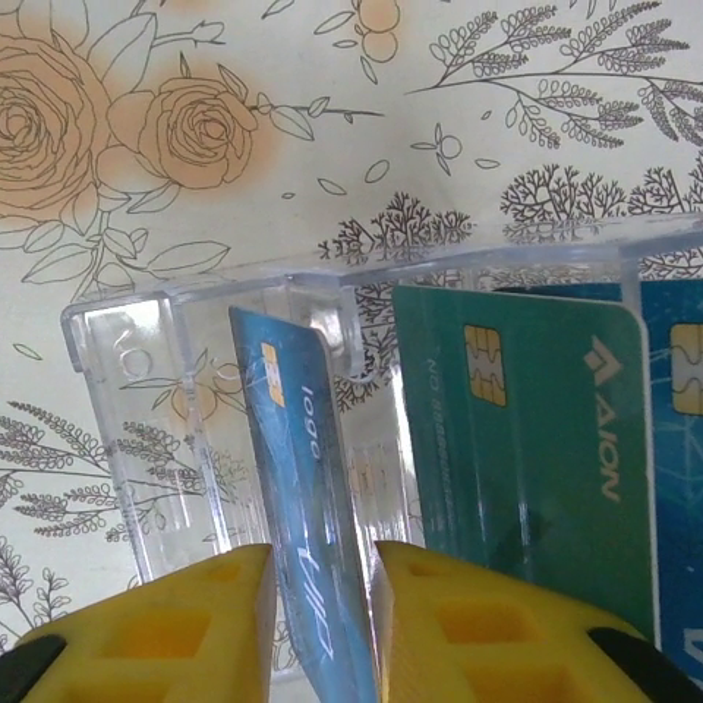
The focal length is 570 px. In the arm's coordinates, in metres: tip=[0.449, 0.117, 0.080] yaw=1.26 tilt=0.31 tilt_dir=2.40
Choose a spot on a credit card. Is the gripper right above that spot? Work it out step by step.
Credit card: pixel (494, 352)
Where the gripper would land: (325, 568)
Gap right in the image ≈ 0.023 m
Gap up in the image ≈ 0.037 m
Image right, in the arm's axes = (cos(yaw), sin(yaw)) = (cos(1.26), sin(1.26)) = (0.306, 0.952)
Image up, in the arm's axes = (-sin(yaw), cos(yaw)) = (-0.952, 0.306)
Move = gap right · image right + gap up · image up = 0.023 · (0.306, 0.952) + 0.037 · (-0.952, 0.306) = (-0.028, 0.033) m
Goal = tip + move = (0.449, 0.117) + (-0.028, 0.033) = (0.421, 0.150) m
Distance to move = √((-0.028)² + 0.033²) = 0.043 m
Lined up (within 0.02 m)? 0.043 ≥ 0.02, so no
